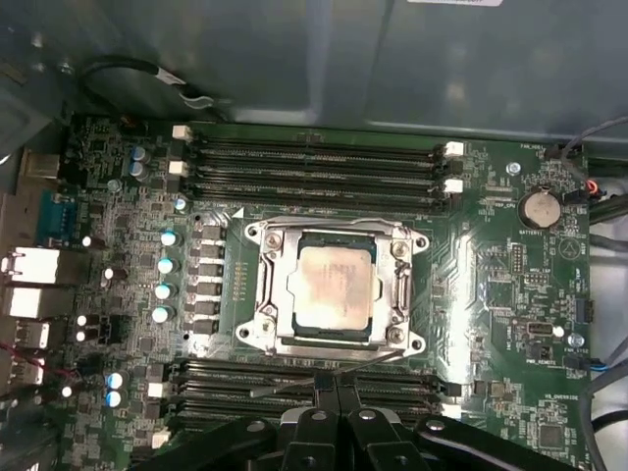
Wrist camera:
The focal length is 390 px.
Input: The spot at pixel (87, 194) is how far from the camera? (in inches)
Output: It's 9 inches away.
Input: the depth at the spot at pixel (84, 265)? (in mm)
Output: Close to 211 millimeters.
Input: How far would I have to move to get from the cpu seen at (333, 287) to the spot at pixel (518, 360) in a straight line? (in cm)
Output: Roughly 11 centimeters in a straight line.
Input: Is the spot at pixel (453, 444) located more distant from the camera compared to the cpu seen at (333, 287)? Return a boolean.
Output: False
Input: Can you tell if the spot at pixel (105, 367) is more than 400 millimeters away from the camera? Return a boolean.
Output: False
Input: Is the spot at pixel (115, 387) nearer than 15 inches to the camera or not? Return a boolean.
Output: True
